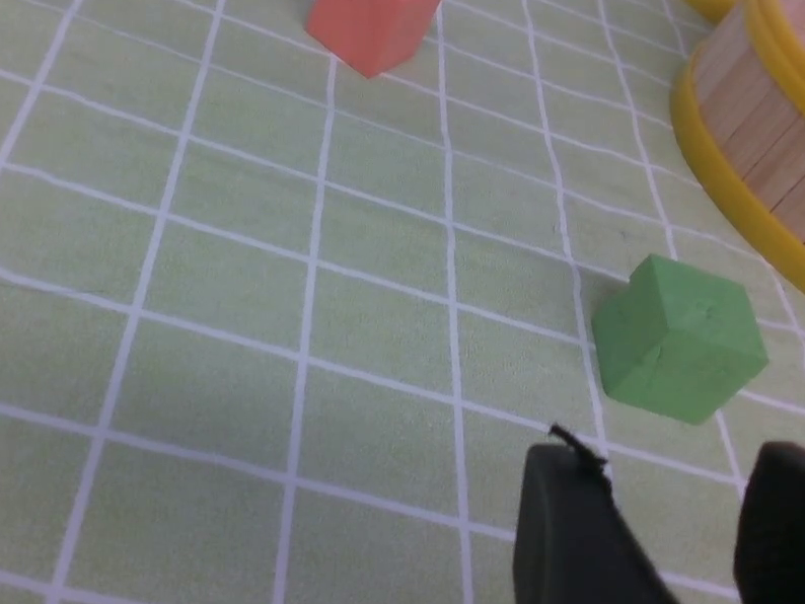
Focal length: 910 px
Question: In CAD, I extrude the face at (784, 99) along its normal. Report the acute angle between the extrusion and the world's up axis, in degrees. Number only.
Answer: 87

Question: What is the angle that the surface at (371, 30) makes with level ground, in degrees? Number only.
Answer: 87

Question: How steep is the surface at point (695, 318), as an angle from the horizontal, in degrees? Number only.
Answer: 2

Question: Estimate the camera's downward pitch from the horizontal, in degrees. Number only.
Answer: 42

